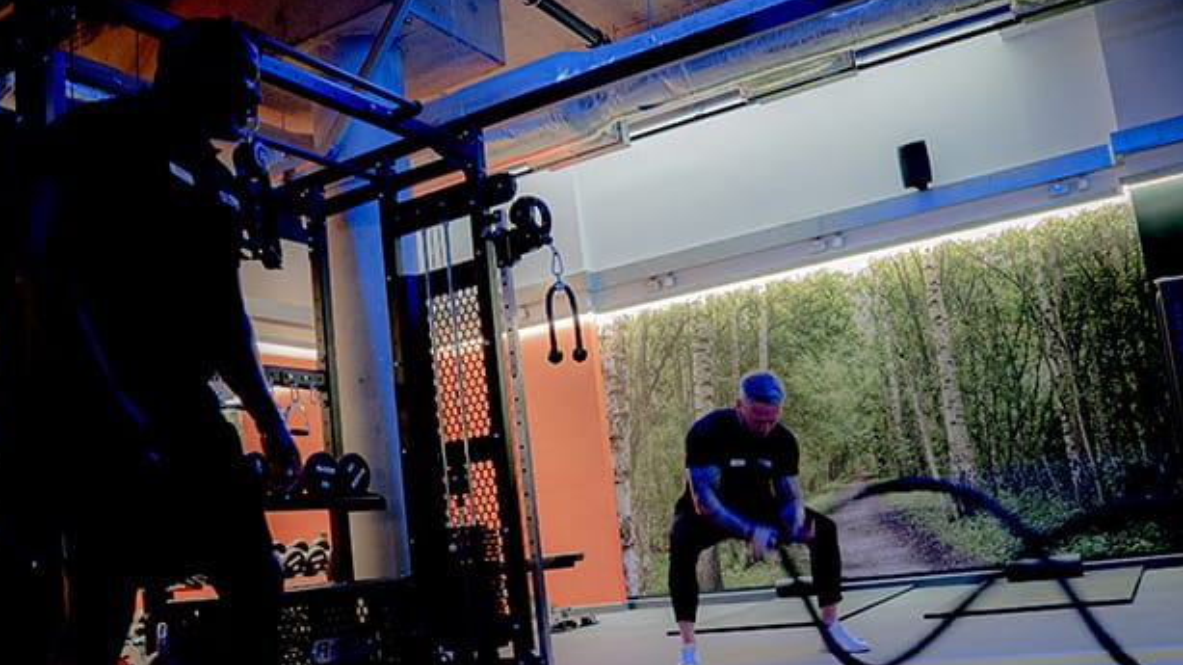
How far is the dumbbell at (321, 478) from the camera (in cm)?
360.7
